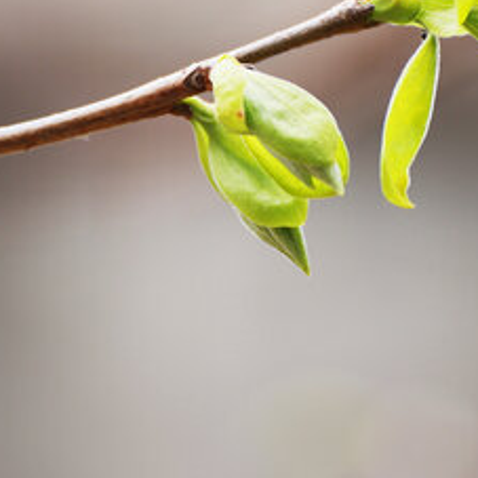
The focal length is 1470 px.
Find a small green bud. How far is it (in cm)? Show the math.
Location: (409, 121)
Opposite edges: (388, 201), (430, 34)
Apparent size = √((430 - 388)² + (201 - 34)²) = 172 px
Physical size ≈ 1.8 cm
Distance = focal length · physical size / apparent size = 1470 · 1.8 / 172 = 15.4 cm
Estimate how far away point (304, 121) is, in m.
0.146
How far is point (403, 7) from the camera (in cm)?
15.2
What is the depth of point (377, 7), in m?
0.151
